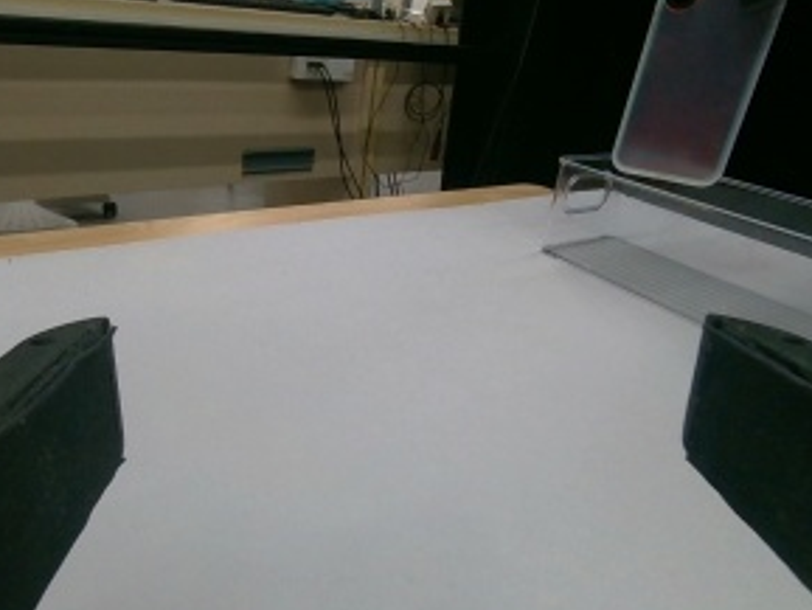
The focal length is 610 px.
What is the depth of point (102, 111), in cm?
133.0
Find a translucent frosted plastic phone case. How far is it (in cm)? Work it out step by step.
Pixel: (709, 40)
Edge pixels: (642, 56), (751, 92)
Size in pixels = sqrt((751 - 642)^2 + (92 - 56)^2) = 115 px
Actual size ≈ 7.3 cm
Depth = focal length * actual size / size in pixels = 610 * 7.3 / 115 = 38.7 cm
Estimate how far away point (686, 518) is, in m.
0.230
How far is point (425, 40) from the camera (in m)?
1.512
